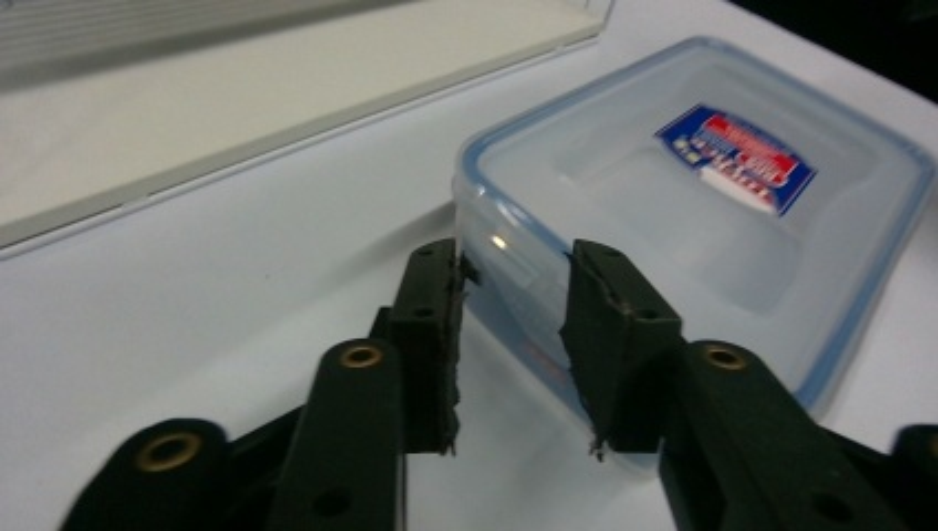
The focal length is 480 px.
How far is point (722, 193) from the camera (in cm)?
16.4
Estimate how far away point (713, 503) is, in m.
0.060
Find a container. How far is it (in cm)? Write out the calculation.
Location: (709, 211)
Edges: (470, 141), (864, 327)
Apparent span = √((864 - 470)² + (327 - 141)²) = 436 px
Physical span ≈ 13.2 cm
Distance = focal length · physical span / apparent span = 480 · 13.2 / 436 = 14.5 cm
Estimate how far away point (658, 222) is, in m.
0.152
